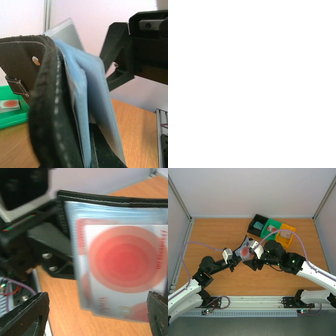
<question>Where is the red credit card at (126, 269) relative to my fingertips, in my own frame in centimeters? Round it. Leave out the unit. Positive means right and down and forward.</question>
<answer>(+2, -2, +1)</answer>
